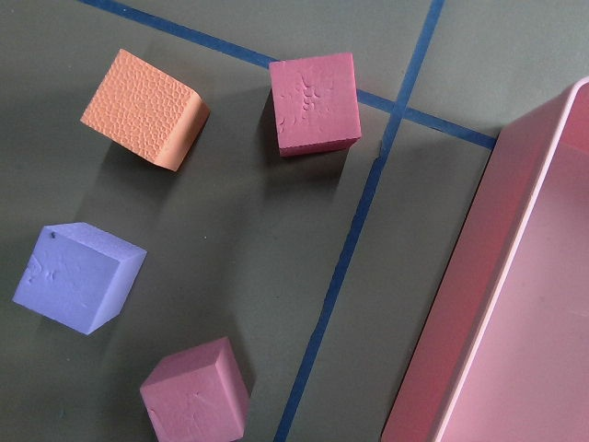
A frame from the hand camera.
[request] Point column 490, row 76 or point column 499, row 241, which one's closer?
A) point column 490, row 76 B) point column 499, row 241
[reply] B)
